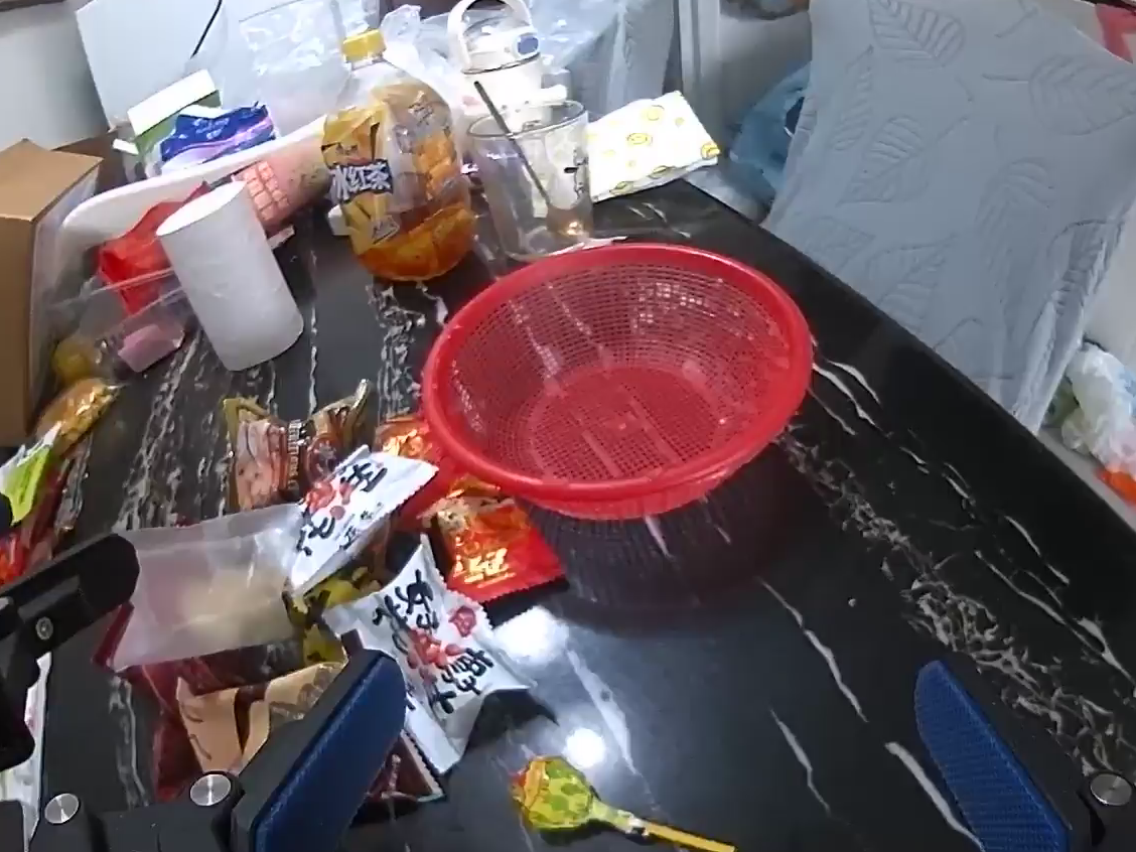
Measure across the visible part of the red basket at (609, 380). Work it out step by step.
Real span ≈ 17.1 cm
Opposite edges: (423, 381), (808, 381)
Apparent span = 808 - 423 = 385 px
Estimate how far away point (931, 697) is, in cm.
9.7
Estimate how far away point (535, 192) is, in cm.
39.5
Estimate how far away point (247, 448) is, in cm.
25.8
